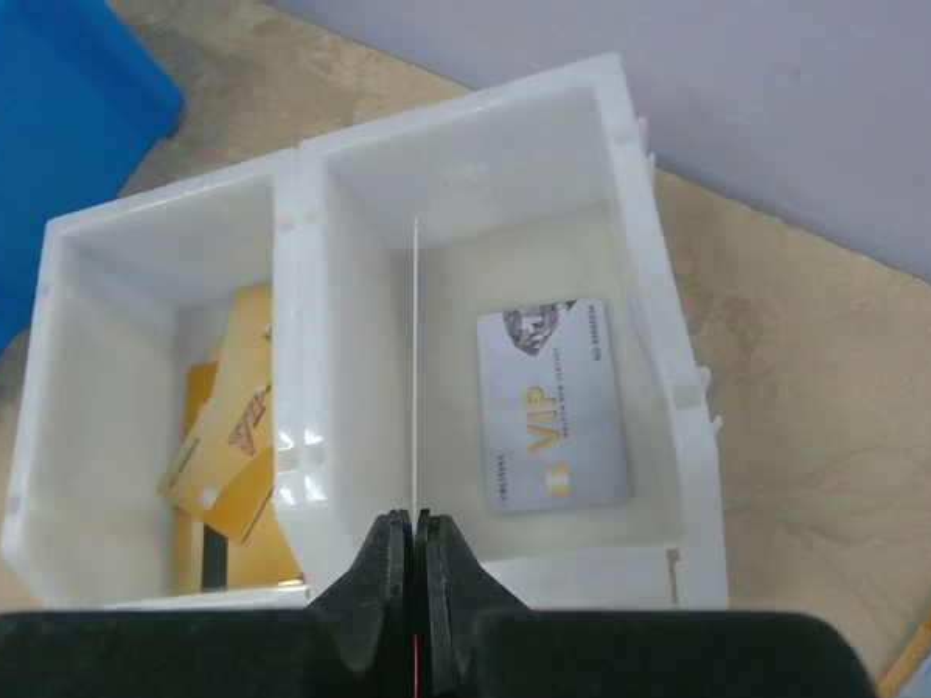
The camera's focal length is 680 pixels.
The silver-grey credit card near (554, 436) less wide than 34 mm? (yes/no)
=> no
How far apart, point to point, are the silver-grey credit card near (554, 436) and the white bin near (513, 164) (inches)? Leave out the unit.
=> 4.2
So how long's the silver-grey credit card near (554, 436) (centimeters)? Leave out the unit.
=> 8.6
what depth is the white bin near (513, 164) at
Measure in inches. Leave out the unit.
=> 10.3
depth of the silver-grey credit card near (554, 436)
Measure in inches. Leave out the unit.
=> 10.6
